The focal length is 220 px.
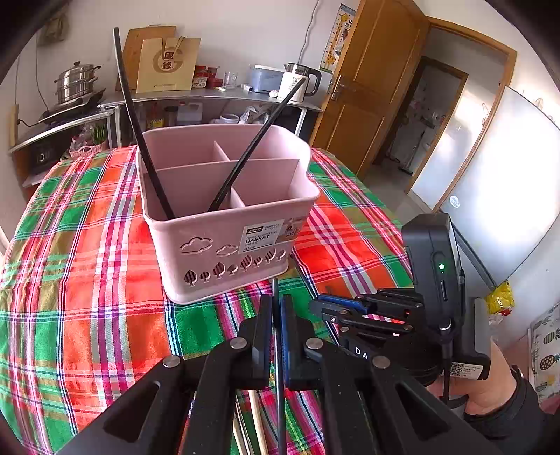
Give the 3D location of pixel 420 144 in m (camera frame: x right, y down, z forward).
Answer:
(2.605, -1.829, 2.950)

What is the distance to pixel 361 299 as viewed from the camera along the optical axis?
19.8 cm

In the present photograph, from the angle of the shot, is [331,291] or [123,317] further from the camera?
[331,291]

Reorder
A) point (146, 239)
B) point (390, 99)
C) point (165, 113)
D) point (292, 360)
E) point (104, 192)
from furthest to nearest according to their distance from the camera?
point (390, 99) → point (165, 113) → point (104, 192) → point (146, 239) → point (292, 360)

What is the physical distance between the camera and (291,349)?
0.073 meters

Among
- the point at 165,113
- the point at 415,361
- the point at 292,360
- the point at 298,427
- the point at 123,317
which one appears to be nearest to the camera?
the point at 292,360

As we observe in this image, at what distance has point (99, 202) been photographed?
0.814 feet

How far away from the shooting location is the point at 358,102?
1.137 metres

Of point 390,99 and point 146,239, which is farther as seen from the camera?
point 390,99

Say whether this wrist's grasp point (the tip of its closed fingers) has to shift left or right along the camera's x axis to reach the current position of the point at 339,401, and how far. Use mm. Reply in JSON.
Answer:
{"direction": "right", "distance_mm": 17}

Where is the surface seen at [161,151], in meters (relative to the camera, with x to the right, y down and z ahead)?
(-0.105, -0.084, 0.160)

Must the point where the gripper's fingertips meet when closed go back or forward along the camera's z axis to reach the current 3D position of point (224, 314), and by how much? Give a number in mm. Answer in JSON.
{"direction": "forward", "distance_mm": 73}

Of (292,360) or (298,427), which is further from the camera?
(298,427)

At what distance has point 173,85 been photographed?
805 millimetres

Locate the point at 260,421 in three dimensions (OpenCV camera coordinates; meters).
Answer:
(-0.014, 0.152, 0.139)

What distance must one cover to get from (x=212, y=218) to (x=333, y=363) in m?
0.114

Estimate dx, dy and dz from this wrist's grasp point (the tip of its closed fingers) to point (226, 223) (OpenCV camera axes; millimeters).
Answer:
(-36, -50, 20)

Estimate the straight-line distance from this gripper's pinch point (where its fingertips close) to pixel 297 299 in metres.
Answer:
0.110

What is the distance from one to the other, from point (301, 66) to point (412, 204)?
2.269m

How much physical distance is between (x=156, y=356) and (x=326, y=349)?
0.163 metres

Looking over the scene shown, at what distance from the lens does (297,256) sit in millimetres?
279

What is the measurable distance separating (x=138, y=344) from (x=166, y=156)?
0.175 metres

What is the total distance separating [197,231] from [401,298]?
0.194 m

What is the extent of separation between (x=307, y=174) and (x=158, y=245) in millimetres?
148

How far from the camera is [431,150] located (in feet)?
6.618

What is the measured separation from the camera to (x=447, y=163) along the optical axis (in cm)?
186.7

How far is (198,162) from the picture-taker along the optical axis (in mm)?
191
